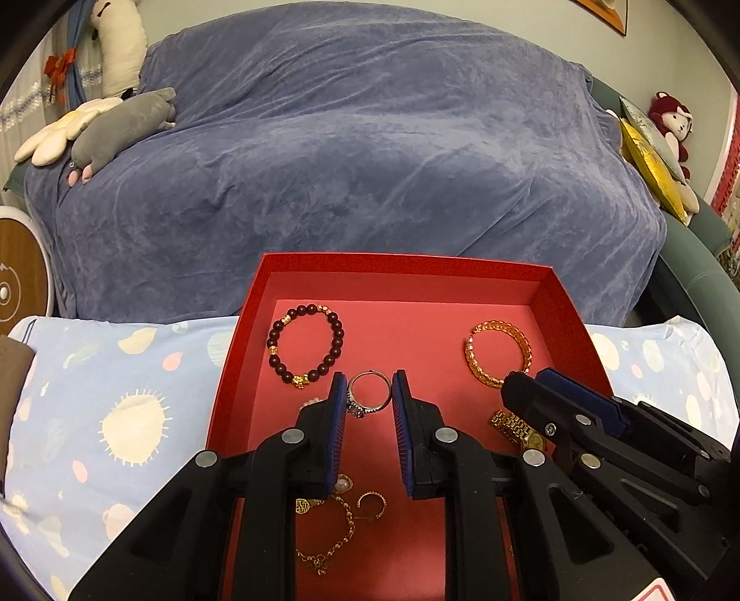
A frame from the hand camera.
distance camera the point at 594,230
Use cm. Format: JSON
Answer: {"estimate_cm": 59.2}
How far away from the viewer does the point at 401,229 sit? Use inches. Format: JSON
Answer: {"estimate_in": 22.9}
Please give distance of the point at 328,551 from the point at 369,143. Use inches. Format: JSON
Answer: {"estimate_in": 24.9}
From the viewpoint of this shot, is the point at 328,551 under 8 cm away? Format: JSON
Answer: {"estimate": false}
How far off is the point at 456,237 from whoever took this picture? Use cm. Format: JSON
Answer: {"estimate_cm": 59.4}
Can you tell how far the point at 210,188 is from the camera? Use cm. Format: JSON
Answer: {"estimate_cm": 50.5}
